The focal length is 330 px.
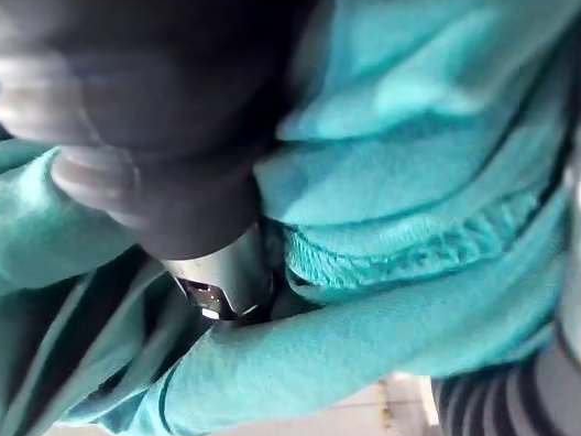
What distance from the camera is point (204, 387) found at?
0.276ft

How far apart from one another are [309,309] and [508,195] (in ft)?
0.164

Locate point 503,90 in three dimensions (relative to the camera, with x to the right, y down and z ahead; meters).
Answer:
(0.040, -0.024, 0.062)

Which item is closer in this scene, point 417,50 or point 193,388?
point 417,50

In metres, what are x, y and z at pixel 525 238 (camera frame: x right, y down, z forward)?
(0.046, 0.004, 0.064)

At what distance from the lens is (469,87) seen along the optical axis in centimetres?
6.2

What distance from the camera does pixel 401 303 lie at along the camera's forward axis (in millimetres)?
66

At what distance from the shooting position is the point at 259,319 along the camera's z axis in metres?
0.074

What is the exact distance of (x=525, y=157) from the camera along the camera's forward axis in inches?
2.72

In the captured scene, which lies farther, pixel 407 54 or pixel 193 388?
pixel 193 388

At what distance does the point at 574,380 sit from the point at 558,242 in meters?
0.030

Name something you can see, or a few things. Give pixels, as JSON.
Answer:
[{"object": "folds", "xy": [397, 155]}]

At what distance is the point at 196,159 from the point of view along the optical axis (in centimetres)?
6.5

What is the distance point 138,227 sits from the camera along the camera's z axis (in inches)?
2.40

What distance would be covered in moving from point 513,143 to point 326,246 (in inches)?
1.78

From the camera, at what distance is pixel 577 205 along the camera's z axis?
61 mm

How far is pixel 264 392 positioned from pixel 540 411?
6.2 cm
